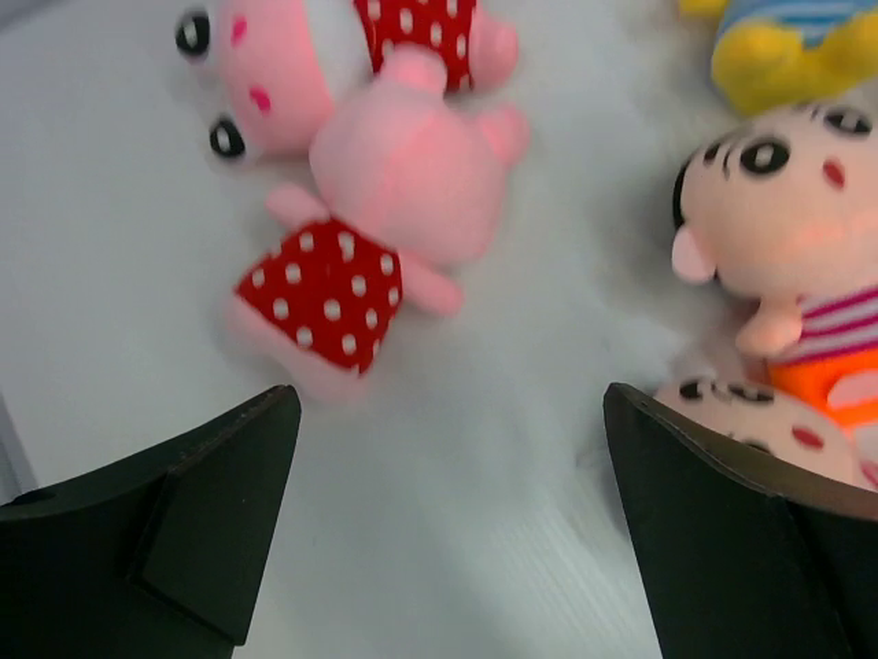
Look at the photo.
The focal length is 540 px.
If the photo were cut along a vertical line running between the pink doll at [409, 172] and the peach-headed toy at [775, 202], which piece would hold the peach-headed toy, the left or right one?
right

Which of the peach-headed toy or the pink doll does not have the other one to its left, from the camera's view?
the pink doll

